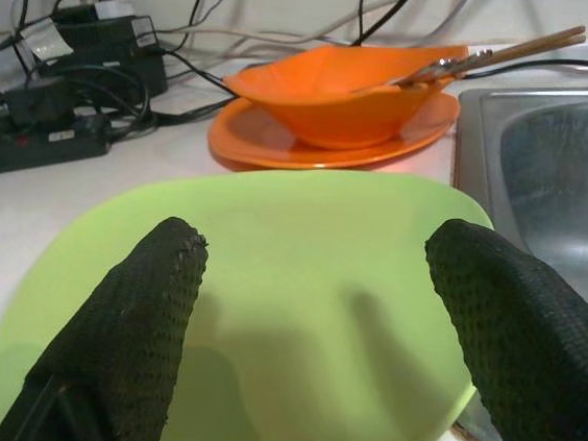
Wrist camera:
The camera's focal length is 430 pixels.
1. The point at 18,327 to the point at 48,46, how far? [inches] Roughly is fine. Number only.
19
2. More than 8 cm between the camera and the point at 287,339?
yes
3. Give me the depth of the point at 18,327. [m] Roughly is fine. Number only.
0.19
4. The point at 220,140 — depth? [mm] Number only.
370
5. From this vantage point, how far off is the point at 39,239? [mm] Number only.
279
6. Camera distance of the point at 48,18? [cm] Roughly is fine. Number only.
53
